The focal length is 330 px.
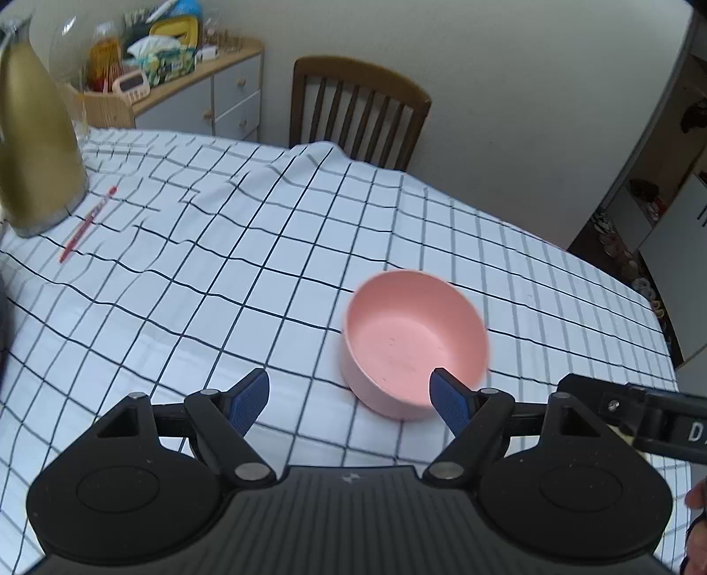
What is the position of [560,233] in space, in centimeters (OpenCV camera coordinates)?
(84.1, -24.6, 110.6)

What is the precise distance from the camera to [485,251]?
0.388m

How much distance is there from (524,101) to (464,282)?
0.832 metres

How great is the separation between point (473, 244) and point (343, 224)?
16.3cm

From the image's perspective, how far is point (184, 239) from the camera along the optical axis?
0.307 m

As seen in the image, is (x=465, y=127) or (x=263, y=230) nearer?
(x=263, y=230)

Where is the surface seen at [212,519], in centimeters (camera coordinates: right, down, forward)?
(-2.4, 3.9, 4.4)

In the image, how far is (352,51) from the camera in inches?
31.27

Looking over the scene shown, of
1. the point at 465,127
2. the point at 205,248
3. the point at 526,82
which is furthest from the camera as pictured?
the point at 465,127

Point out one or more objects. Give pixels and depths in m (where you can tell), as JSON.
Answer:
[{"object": "pink bowl", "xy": [412, 346], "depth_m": 0.275}, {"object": "checked tablecloth", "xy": [221, 247], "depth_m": 0.314}, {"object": "tall gold thermos jug", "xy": [36, 147]}, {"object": "red pen", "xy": [86, 225], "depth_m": 0.298}, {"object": "wooden chair", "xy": [358, 111], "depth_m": 0.922}, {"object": "cluttered sideboard", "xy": [176, 76], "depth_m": 0.552}]

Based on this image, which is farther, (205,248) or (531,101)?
(531,101)

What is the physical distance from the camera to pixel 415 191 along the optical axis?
1.425ft

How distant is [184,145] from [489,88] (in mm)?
862

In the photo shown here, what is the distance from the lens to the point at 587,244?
6.315 feet

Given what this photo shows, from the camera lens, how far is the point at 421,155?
1.027m

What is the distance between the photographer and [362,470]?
60mm

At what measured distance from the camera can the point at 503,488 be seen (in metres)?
0.050

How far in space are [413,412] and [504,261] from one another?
0.838ft
